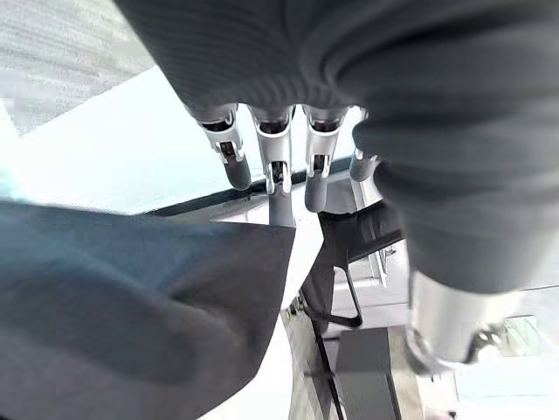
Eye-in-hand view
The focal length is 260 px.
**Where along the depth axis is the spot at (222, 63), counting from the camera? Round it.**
0.07 metres

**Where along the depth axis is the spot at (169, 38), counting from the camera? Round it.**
0.06 metres

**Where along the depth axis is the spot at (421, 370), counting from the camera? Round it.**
0.11 metres

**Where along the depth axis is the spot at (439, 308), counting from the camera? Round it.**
0.08 metres

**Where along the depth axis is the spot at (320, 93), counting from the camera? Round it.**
0.08 metres

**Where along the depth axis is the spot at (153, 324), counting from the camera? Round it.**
0.12 metres

